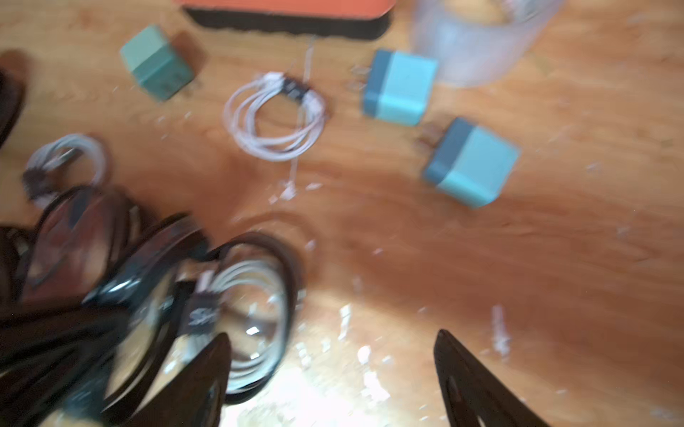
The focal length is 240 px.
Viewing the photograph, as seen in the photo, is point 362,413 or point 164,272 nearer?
point 164,272

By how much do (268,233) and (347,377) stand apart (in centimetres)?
11.4

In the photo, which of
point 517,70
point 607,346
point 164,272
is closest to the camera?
point 164,272

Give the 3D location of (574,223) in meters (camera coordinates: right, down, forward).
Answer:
(0.169, 0.010, 0.167)

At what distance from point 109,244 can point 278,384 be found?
0.150m

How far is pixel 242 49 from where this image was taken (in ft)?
0.752

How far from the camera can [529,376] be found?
155mm

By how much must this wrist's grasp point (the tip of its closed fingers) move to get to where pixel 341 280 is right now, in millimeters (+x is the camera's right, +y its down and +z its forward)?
(5, 0, 84)

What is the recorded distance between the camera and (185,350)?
0.597 ft

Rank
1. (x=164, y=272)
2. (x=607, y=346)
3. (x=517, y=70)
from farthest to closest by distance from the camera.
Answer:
(x=517, y=70) → (x=607, y=346) → (x=164, y=272)

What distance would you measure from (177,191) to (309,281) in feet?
0.452

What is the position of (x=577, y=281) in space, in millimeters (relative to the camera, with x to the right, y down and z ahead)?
(164, 47, 161)

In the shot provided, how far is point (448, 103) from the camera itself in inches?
7.63

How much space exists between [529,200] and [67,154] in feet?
1.296

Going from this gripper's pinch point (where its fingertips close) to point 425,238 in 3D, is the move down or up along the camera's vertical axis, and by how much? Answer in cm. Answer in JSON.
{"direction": "up", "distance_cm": 2.9}

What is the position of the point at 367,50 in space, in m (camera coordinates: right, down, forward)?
(0.029, -0.130, 0.212)

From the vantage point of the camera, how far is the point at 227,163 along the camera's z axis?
0.682 feet

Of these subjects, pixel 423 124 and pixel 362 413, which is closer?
pixel 362 413

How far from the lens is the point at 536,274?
0.540ft

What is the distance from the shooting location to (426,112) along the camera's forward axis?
19.5 centimetres

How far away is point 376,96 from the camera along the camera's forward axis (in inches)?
6.78

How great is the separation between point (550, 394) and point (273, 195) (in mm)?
228

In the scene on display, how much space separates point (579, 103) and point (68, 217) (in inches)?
15.40

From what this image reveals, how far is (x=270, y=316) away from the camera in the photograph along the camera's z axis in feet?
0.593

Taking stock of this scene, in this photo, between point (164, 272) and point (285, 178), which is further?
point (285, 178)

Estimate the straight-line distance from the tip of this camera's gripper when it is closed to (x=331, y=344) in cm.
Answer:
8.8

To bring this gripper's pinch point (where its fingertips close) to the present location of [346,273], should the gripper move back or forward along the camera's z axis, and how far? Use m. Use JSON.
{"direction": "forward", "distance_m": 0.084}
